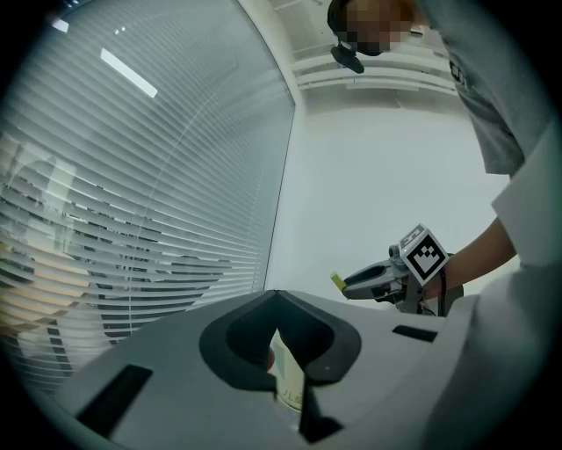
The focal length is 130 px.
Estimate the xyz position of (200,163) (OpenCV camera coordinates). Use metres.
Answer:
(-0.234, -0.182, 0.338)

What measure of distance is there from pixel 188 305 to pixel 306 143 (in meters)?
1.39

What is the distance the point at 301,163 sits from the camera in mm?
1080

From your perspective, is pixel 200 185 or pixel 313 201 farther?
pixel 313 201

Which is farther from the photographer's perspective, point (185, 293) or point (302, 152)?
point (302, 152)

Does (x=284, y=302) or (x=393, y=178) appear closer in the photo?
(x=284, y=302)

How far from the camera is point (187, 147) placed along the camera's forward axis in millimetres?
288

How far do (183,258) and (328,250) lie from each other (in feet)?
2.64

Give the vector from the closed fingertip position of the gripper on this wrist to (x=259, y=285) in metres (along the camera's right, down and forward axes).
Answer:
(-0.111, 0.256, 0.522)

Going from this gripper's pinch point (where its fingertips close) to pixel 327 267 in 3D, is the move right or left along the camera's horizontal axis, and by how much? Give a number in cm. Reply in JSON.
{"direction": "right", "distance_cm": 31.1}

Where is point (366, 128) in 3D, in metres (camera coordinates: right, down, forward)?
(0.798, -0.881, 0.930)

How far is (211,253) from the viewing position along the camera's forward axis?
1.305ft

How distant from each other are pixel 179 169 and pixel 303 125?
4.480ft

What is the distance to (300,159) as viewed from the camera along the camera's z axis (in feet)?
3.59

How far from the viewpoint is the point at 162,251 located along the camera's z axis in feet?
0.85

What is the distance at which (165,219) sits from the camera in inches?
10.39

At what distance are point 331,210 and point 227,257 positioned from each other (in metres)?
0.75

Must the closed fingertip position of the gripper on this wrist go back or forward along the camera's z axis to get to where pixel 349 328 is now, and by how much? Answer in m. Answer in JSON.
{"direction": "back", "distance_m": 0.059}

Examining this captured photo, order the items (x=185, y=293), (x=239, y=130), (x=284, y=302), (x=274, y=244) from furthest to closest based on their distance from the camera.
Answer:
(x=274, y=244) → (x=239, y=130) → (x=185, y=293) → (x=284, y=302)

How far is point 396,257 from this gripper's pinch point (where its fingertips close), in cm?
24.0

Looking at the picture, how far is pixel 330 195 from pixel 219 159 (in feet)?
2.58

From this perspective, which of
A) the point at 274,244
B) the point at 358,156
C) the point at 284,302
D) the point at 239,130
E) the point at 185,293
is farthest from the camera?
the point at 358,156

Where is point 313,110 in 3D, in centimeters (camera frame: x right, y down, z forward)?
(38.5, -132.5, 123.0)

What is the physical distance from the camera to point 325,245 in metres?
0.87

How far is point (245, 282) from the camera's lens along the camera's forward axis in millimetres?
543

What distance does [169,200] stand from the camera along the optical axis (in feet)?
0.89

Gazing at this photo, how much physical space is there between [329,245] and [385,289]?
68.7cm
